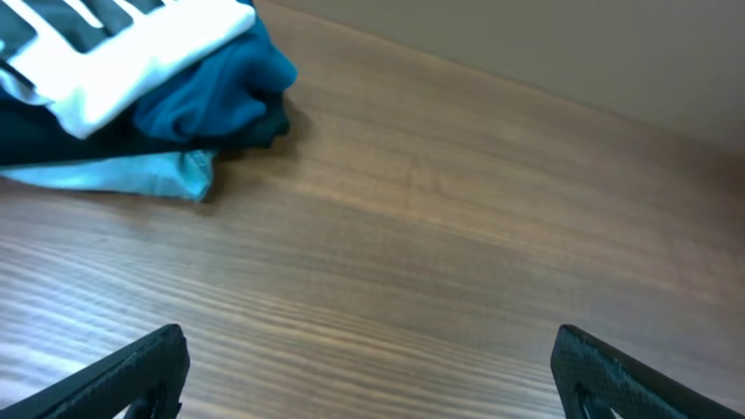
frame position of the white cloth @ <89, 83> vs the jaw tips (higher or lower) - Higher.
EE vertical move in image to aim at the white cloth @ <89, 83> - Up.
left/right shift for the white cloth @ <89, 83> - 20 centimetres left.
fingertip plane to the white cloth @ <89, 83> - 20 centimetres.
